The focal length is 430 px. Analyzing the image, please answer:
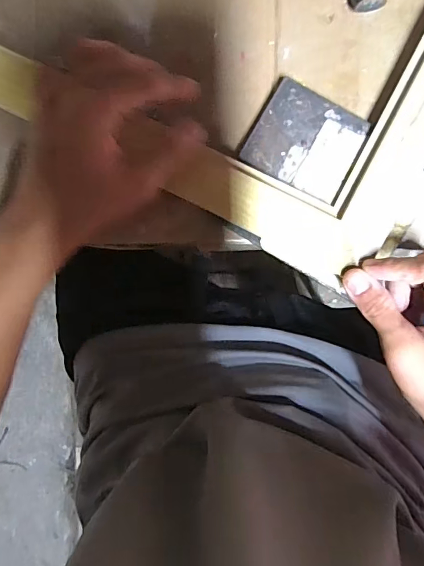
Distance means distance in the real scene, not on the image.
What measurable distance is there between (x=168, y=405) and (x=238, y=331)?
0.343 ft

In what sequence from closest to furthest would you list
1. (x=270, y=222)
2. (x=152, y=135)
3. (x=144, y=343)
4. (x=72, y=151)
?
(x=72, y=151)
(x=152, y=135)
(x=270, y=222)
(x=144, y=343)

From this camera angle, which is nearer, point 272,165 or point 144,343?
point 272,165

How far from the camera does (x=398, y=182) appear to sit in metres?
0.30

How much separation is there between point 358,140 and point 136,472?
28.5 cm

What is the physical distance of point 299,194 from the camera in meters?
0.30

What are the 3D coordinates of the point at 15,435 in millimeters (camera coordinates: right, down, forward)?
(-525, 402, 1160)

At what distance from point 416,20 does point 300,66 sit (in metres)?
0.09

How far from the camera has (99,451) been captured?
0.40 metres

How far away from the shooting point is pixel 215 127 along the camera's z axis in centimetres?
31.6

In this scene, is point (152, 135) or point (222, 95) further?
point (222, 95)

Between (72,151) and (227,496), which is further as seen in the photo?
(227,496)

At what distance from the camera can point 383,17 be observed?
1.011 feet

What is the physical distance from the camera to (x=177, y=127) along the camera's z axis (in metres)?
0.25

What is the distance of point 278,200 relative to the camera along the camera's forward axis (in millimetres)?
301

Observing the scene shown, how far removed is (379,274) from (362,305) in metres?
0.02

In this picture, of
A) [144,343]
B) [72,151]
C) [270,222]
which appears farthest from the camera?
[144,343]

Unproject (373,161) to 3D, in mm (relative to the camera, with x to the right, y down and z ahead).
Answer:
(110, -84, 296)

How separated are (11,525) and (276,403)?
1136 mm

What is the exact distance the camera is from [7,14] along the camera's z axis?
1.028 ft

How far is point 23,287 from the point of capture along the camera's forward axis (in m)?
0.25

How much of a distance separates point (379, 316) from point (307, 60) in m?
0.19

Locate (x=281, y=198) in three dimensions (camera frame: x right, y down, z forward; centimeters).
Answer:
(4.8, -6.0, 30.0)
